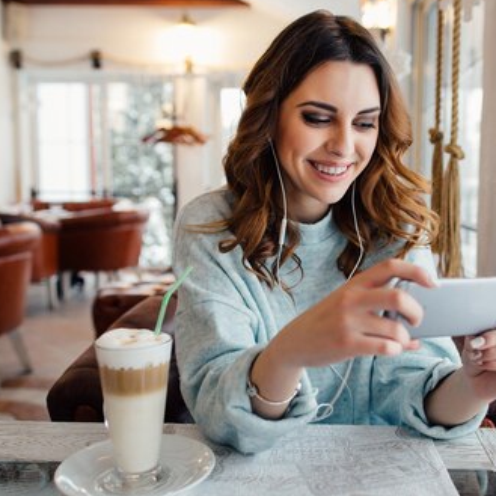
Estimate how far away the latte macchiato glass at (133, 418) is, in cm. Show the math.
Edges: (132, 329), (132, 489)
Real size ≈ 18.0 cm
Size in the image = 489 - 329 = 160 px
Focal length ≈ 650 px
Depth = focal length * real size / size in the image = 650 * 18.0 / 160 = 73.1 cm
